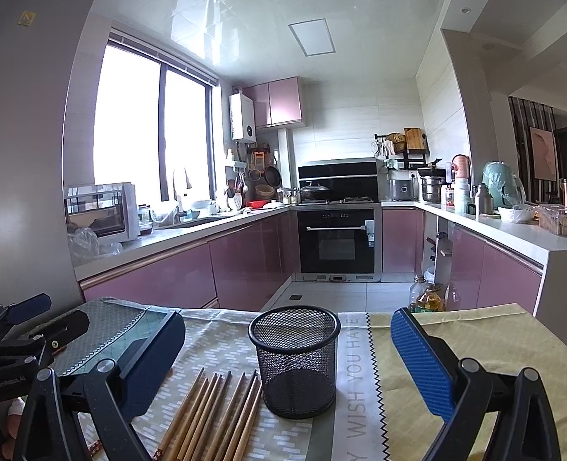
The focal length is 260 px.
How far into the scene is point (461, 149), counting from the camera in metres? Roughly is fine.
1.5
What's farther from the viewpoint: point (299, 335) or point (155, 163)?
point (155, 163)
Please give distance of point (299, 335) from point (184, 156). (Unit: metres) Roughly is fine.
2.2
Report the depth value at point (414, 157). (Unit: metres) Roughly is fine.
2.5
